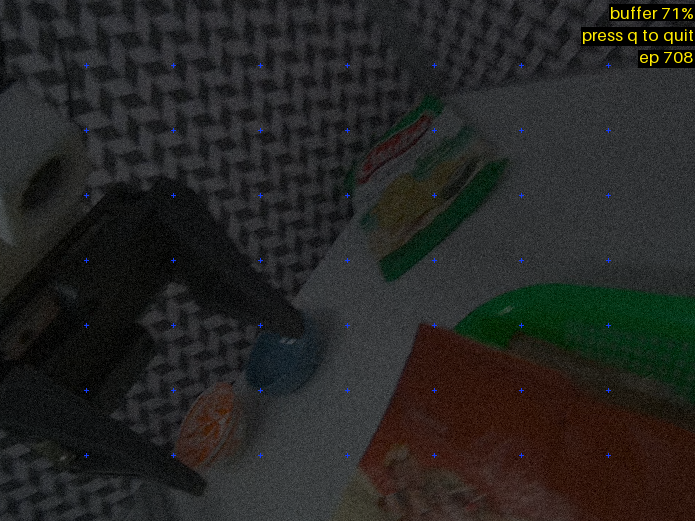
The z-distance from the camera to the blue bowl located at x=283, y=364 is 24.6 inches.
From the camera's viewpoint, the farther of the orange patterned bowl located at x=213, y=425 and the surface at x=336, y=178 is the surface at x=336, y=178.
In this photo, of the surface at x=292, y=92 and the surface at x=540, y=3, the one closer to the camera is the surface at x=540, y=3.
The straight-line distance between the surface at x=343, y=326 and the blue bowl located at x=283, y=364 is 3.8 inches.
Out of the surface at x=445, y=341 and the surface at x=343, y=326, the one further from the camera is the surface at x=343, y=326.
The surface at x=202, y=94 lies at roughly 26.5 inches from the camera.
